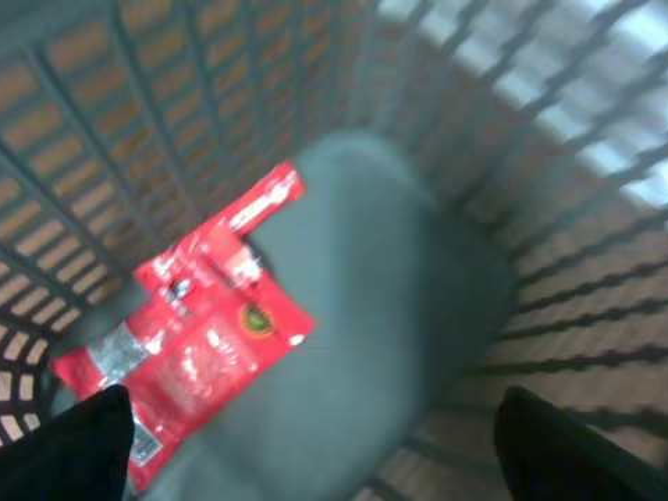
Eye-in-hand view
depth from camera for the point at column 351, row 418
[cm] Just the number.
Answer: 34
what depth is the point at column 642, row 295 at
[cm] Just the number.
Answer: 24
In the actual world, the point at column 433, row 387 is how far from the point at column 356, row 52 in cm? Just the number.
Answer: 26
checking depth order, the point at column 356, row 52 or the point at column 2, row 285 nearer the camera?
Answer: point at column 2, row 285
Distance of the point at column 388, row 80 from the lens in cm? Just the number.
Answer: 37
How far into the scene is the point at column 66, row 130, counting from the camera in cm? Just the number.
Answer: 21
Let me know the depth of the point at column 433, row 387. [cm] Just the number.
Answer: 35
